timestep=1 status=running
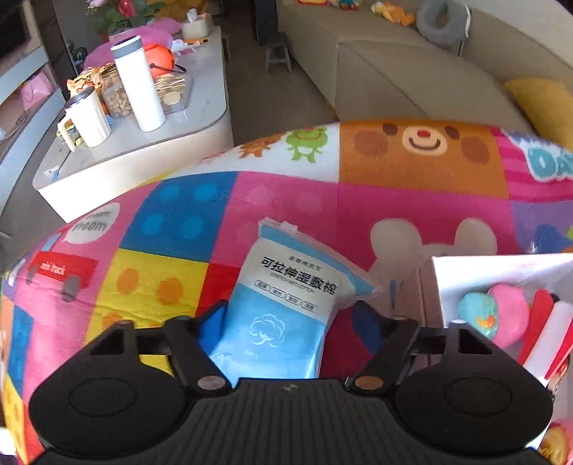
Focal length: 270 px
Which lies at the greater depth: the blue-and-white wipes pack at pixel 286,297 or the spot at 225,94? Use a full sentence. Depth comparison of the blue-and-white wipes pack at pixel 286,297 and the spot at 225,94: the farther is the spot at 225,94.
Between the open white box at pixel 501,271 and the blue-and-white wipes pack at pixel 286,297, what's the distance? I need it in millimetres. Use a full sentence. The real-world distance between the open white box at pixel 501,271 and the blue-and-white wipes pack at pixel 286,297 is approximately 139 mm.
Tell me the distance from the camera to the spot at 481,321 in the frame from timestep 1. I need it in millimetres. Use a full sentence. The scene depth at the spot at 481,321 in the frame from timestep 1 is 143 mm.
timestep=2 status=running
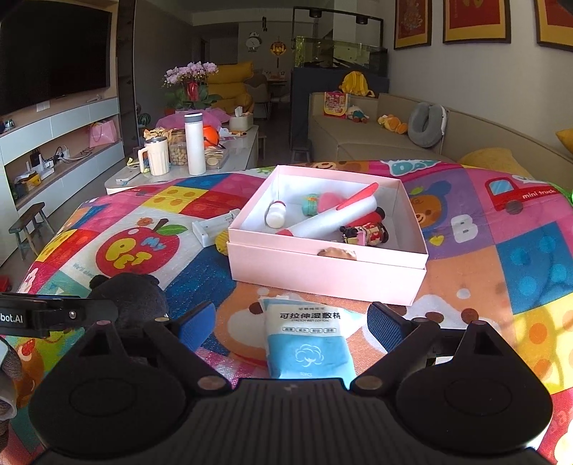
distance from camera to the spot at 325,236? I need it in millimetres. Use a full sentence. In camera coordinates, the spot at 325,236 has a depth of 339 mm.
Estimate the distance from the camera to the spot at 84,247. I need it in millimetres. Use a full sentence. The spot at 84,247 is at a depth of 328 mm.
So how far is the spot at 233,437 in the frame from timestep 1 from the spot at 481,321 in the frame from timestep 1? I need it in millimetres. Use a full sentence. Measured in 3D, the distance from the spot at 233,437 in the frame from timestep 1 to the spot at 481,321 in the frame from timestep 1 is 177 mm.
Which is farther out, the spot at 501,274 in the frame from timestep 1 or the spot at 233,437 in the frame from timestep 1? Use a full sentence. Checking the spot at 501,274 in the frame from timestep 1 against the spot at 233,437 in the frame from timestep 1, the farther from the camera turns out to be the spot at 501,274 in the frame from timestep 1.
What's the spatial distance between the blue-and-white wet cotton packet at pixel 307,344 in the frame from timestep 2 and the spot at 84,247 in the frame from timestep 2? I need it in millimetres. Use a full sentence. The direct distance between the blue-and-white wet cotton packet at pixel 307,344 in the frame from timestep 2 and the spot at 84,247 in the frame from timestep 2 works out to 374 mm.
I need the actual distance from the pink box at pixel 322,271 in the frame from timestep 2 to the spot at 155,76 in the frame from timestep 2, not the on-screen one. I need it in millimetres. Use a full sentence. The distance of the pink box at pixel 322,271 in the frame from timestep 2 from the spot at 155,76 in the frame from timestep 2 is about 4217 mm.
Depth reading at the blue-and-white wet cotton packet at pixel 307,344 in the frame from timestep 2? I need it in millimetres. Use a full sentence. The blue-and-white wet cotton packet at pixel 307,344 in the frame from timestep 2 appears at a camera distance of 174 mm.
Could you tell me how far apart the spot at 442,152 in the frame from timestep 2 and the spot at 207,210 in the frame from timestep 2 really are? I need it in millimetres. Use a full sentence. The straight-line distance between the spot at 442,152 in the frame from timestep 2 and the spot at 207,210 in the frame from timestep 2 is 1409 mm.
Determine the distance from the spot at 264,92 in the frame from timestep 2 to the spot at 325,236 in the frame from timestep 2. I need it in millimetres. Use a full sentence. The distance from the spot at 264,92 in the frame from timestep 2 to the spot at 325,236 in the frame from timestep 2 is 4149 mm.
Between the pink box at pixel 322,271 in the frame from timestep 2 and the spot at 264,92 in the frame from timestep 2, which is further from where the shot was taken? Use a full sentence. Comparing how far the spot at 264,92 in the frame from timestep 2 and the pink box at pixel 322,271 in the frame from timestep 2 are from the camera, the farther is the spot at 264,92 in the frame from timestep 2.
